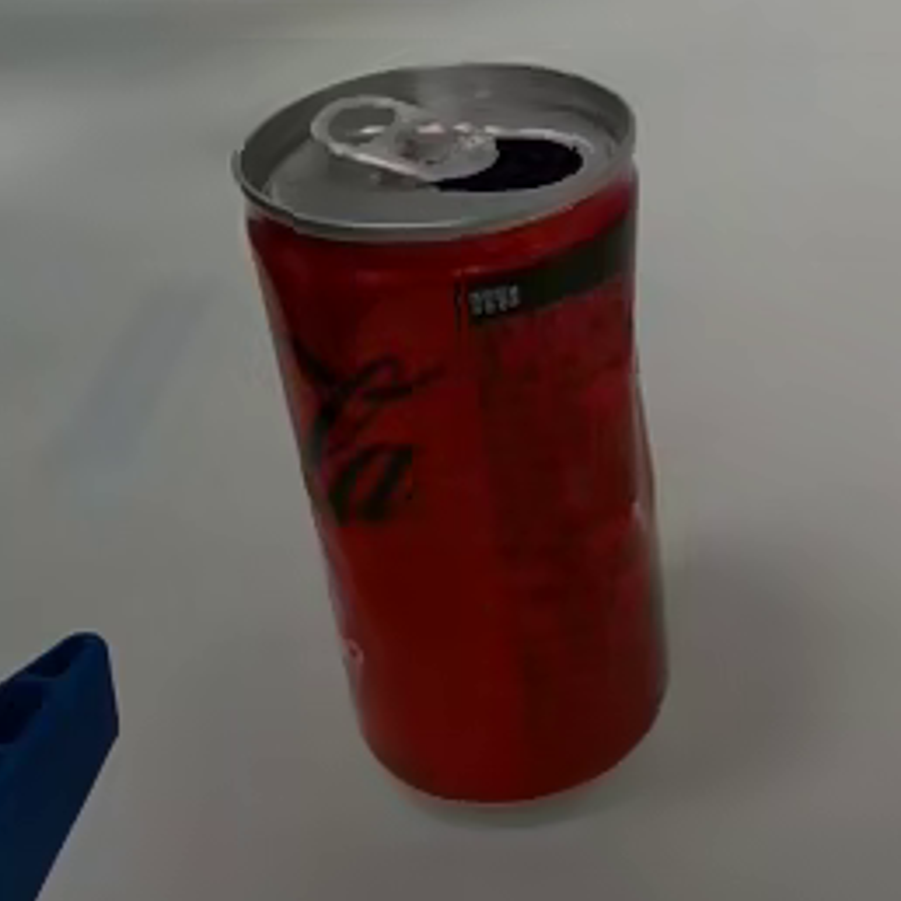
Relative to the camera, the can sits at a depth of 16.3 cm.
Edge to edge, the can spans 4.8 cm.
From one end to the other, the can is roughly 11.0 cm.
